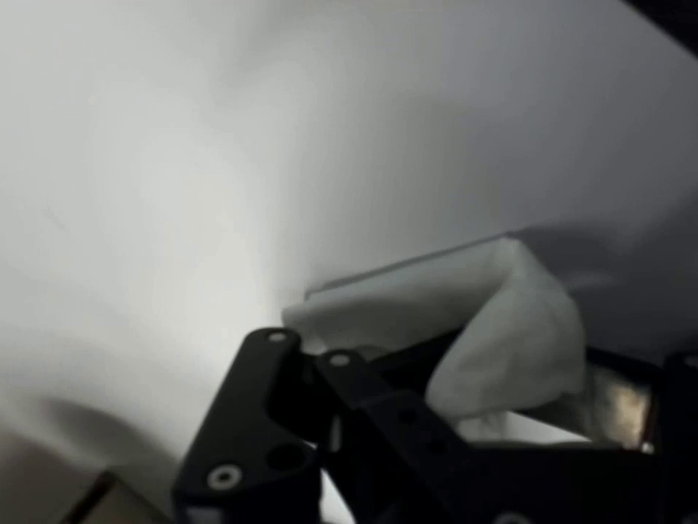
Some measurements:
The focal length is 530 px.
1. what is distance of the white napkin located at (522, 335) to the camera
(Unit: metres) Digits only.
0.127
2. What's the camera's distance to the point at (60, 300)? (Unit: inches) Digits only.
6.6
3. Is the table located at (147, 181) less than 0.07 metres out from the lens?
no
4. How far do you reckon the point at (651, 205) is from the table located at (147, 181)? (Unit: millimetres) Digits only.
129
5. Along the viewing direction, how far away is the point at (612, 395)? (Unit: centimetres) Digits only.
12.6
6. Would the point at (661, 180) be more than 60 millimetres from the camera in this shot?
yes
